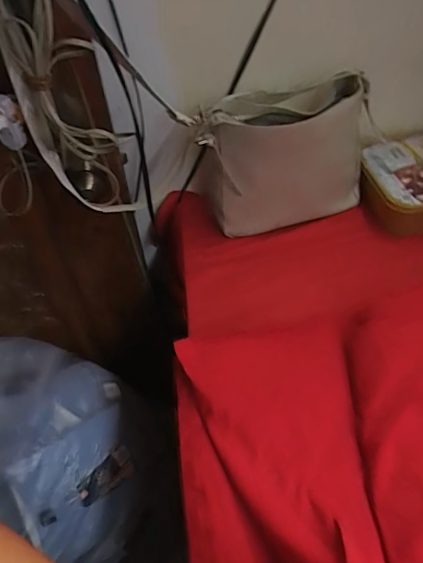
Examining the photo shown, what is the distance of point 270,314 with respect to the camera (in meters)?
0.66

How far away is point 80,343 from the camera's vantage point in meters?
0.99

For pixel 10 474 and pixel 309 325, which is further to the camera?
pixel 10 474

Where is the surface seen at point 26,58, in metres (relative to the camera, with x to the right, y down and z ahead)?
(-0.227, -0.274, 0.545)

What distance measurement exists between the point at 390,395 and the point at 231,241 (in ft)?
1.28

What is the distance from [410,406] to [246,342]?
23.3 centimetres

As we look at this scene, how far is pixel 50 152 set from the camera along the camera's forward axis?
601 millimetres

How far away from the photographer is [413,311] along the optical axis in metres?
0.55

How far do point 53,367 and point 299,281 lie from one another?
539 millimetres

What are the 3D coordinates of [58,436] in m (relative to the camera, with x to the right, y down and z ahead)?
(-0.277, 0.279, 0.799)

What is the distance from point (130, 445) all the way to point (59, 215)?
462 millimetres

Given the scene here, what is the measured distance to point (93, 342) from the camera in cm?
99.0

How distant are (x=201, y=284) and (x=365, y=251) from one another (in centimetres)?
27.2

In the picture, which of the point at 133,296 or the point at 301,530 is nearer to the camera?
the point at 301,530

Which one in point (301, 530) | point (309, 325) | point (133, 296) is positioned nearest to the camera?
point (301, 530)

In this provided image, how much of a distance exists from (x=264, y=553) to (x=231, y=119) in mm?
536

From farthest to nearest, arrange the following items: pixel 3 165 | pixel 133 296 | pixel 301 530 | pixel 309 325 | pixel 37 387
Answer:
pixel 133 296, pixel 37 387, pixel 3 165, pixel 309 325, pixel 301 530

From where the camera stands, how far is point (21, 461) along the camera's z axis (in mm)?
737

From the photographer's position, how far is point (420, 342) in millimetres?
511

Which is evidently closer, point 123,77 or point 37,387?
point 123,77

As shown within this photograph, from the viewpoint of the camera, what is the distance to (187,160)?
824 millimetres

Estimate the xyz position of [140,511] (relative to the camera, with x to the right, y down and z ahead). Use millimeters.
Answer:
(-148, 479, 922)

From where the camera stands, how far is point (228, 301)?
68.9cm
